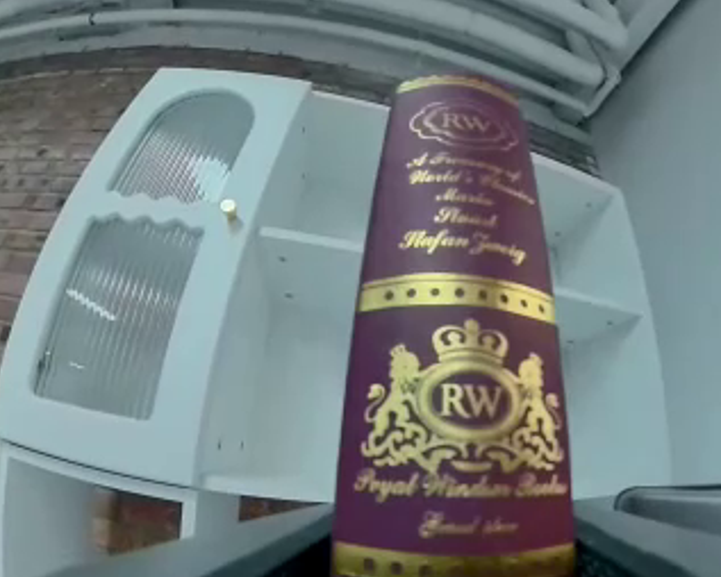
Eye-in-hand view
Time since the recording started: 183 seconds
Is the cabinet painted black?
No, the cabinet is white.
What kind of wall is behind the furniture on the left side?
It is a brick wall.
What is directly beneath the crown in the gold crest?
An oval with the letters RW
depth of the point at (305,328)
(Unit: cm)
Approx. 67.3 cm
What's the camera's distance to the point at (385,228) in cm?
Approx. 10.3 cm
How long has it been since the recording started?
183 seconds
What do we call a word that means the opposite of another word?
A word with the opposite meaning is called an antonym.
